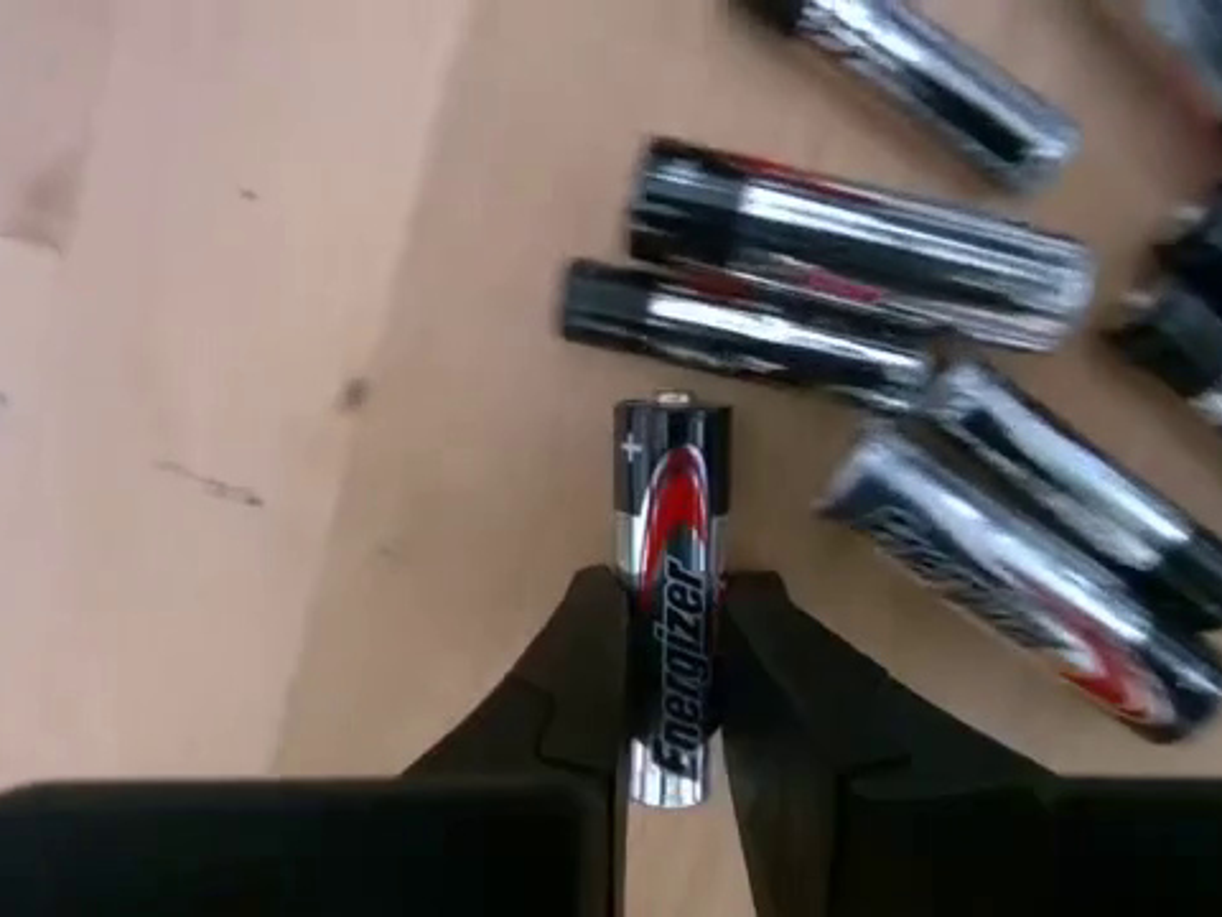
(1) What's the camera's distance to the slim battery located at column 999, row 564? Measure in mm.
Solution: Approximately 87 mm.
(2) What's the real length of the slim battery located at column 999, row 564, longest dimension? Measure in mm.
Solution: Approximately 48 mm.
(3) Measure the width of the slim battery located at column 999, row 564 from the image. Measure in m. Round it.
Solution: Approximately 0.01 m.
